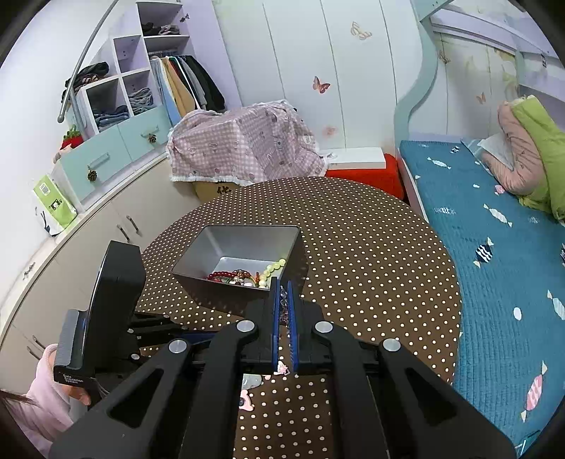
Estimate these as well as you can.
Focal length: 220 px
Query: How do pixel x=289, y=99 and pixel x=149, y=191 compare, which is closer to the camera?
Result: pixel x=149, y=191
Query: Need depth of pixel x=156, y=207 from the camera. Give it in millimetres. Just the number.
Result: 1007
Query: Tell me the distance between the camera and pixel x=133, y=286. Give it in millimetres. Just the number.
Result: 98
Query: Find the distance between pixel x=315, y=416 and pixel x=297, y=330. Give it in millimetres. Just the number.
Result: 145
Query: i need the depth for pixel x=239, y=316
Give it in millimetres. Just the number.
Result: 249
Query: Is pixel x=297, y=330 nearer to the camera than pixel x=315, y=416, or the other way round?
Result: pixel x=297, y=330
